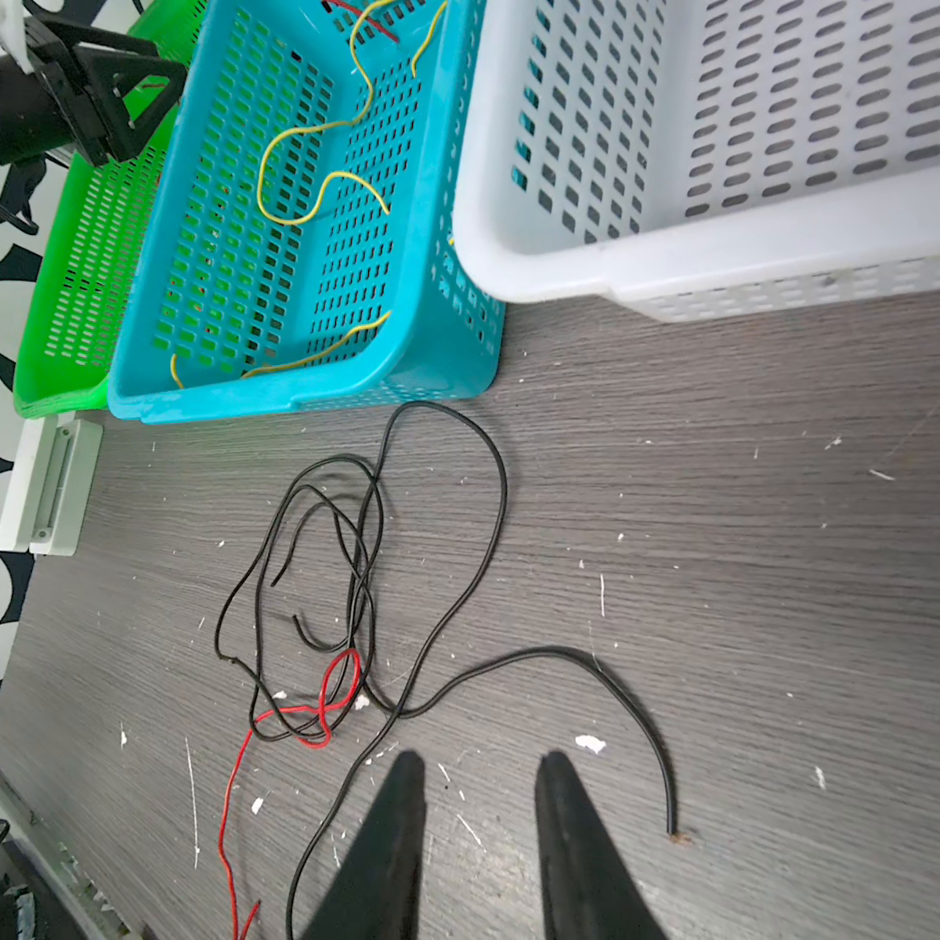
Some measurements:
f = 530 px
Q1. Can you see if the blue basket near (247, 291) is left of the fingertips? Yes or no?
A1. Yes.

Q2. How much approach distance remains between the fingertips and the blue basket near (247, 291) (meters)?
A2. Approximately 0.328 m.

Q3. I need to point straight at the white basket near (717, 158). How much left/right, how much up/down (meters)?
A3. Right 0.101 m; up 0.101 m.

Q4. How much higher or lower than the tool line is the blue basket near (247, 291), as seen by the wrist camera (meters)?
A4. Up 0.028 m.

